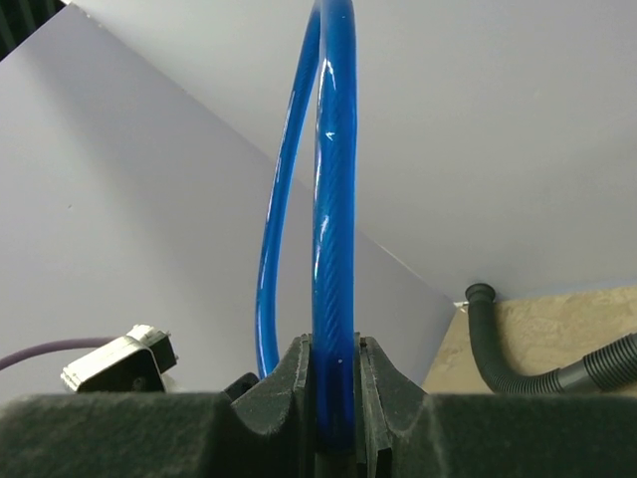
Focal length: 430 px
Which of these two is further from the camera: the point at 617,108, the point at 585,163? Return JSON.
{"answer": "point at 585,163"}
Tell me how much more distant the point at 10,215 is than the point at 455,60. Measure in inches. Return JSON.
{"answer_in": 9.0}
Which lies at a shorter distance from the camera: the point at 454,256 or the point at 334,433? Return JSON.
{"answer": "point at 334,433"}
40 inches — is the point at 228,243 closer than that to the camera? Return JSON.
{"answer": true}
